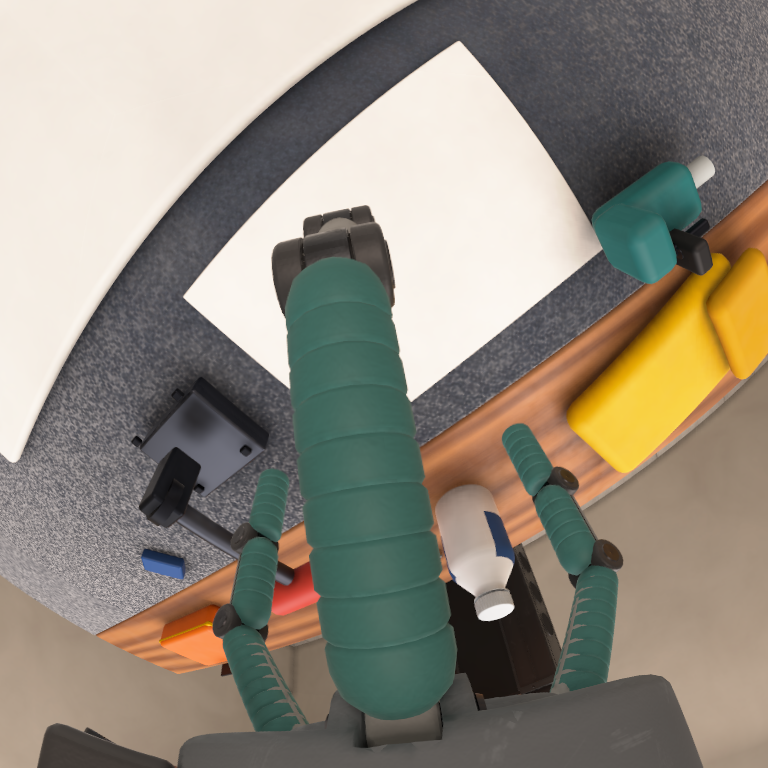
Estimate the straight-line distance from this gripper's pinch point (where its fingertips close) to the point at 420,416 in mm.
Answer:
187

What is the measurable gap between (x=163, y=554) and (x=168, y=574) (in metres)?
0.031

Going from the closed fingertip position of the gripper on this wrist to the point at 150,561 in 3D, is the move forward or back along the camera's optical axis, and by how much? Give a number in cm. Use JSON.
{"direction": "forward", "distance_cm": 25.0}

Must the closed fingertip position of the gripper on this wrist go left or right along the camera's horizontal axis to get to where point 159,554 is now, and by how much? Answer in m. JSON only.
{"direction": "left", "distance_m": 0.296}

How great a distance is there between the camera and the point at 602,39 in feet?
0.637

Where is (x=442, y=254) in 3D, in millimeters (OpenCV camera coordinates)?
(43, -95, 281)

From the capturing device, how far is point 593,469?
423mm

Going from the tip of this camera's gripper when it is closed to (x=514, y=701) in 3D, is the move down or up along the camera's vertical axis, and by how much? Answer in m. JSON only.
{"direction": "down", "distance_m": 0.045}

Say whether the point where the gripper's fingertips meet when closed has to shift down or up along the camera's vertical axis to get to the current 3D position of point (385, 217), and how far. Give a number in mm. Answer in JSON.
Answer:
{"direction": "up", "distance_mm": 124}

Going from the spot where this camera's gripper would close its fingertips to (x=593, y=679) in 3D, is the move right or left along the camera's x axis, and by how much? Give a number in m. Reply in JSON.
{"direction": "right", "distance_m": 0.056}

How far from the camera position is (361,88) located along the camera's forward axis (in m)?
0.217

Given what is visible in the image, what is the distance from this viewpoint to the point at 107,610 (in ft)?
1.784

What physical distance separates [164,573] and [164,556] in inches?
1.15

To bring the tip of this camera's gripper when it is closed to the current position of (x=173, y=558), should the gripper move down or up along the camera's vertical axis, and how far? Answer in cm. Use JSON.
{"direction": "down", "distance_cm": 22.4}

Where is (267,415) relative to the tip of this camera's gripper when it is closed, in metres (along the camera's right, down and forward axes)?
(-0.103, 0.022, 0.168)

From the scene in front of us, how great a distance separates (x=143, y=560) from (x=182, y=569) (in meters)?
0.056

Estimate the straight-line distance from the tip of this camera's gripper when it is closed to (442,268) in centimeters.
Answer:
15.1

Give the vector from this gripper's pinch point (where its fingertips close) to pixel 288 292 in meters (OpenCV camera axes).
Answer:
(-0.013, -0.020, -0.118)

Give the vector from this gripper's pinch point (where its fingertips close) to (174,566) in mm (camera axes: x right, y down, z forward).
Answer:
(-272, 231, 258)

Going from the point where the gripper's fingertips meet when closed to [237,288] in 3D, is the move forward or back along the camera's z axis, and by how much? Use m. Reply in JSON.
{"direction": "forward", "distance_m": 0.105}
